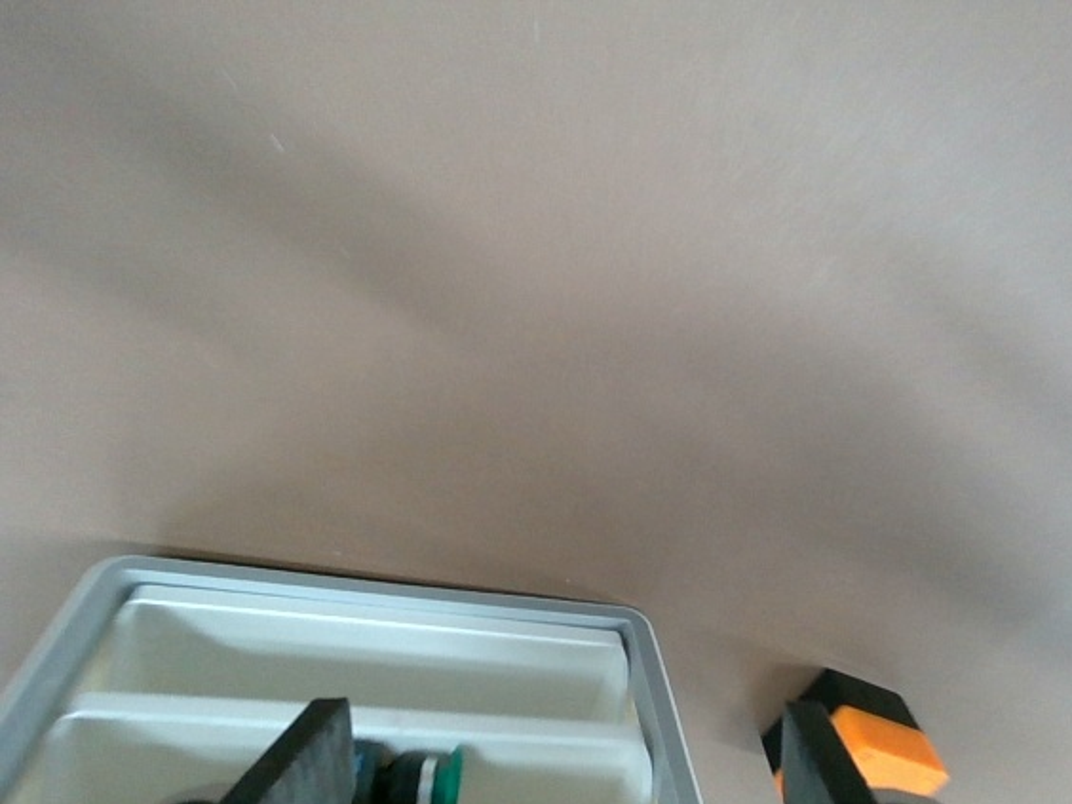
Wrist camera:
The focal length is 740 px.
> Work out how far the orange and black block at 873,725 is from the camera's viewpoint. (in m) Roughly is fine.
0.46 meters
